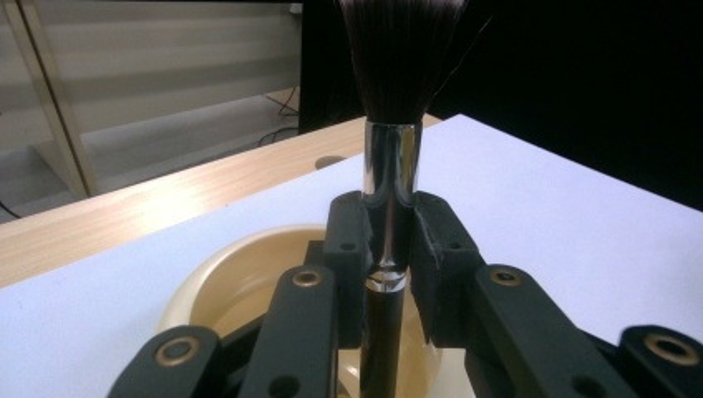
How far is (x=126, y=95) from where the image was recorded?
120.4 cm

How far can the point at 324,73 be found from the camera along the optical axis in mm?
1323

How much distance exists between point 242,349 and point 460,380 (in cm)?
5.2

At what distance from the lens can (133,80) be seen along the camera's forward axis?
119.6 centimetres

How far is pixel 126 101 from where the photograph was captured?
121.3cm

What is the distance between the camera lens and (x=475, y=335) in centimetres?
7.3

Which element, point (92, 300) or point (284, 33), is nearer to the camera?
point (92, 300)

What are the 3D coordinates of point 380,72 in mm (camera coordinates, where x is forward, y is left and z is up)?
(79, -6, 28)

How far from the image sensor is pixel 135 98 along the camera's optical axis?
4.025 ft

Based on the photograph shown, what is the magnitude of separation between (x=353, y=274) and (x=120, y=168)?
160.2 cm

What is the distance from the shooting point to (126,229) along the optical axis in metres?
0.292

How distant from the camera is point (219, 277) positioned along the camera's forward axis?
4.77 inches

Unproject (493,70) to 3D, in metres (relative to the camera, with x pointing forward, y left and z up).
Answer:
(1.024, -0.402, 0.368)

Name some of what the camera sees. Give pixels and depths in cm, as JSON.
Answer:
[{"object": "chrome ferrule", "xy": [393, 166], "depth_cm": 8.9}]

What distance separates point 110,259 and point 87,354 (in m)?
0.070

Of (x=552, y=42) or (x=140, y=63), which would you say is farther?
(x=140, y=63)

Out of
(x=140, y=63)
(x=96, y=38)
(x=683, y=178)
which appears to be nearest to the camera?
(x=683, y=178)

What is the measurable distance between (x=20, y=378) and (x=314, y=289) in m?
0.199
